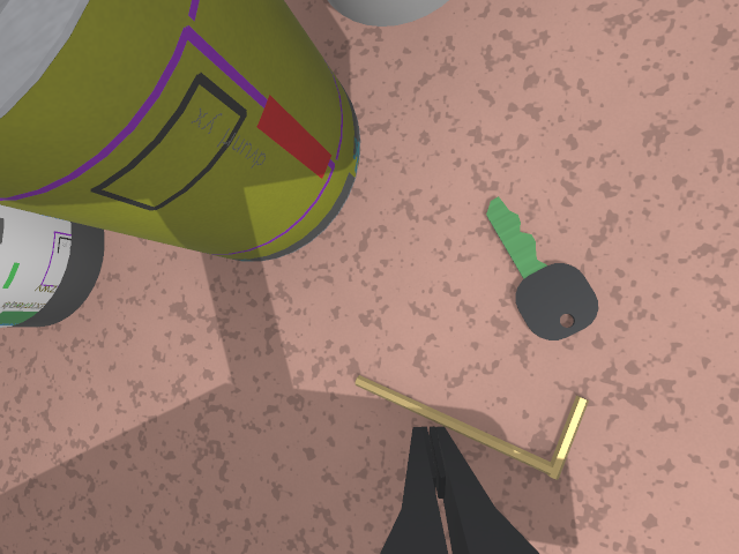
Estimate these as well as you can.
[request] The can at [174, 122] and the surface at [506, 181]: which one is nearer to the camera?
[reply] The can at [174, 122]
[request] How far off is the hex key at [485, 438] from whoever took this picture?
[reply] 13.9cm
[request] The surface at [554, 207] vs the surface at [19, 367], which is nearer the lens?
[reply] The surface at [554, 207]
